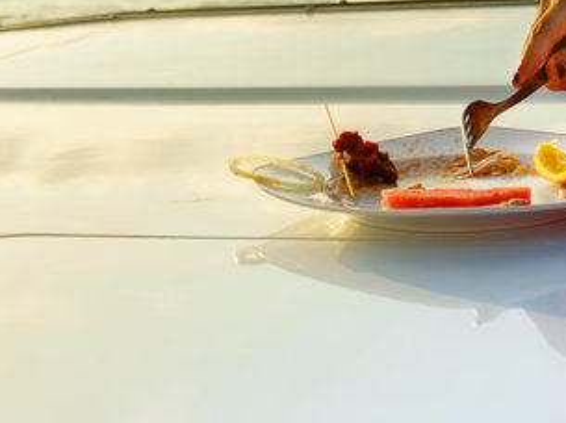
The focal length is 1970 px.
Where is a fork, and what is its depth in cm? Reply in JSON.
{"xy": [490, 112], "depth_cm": 122.3}
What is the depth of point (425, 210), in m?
1.166
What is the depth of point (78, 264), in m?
1.206
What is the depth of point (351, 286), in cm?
113.7
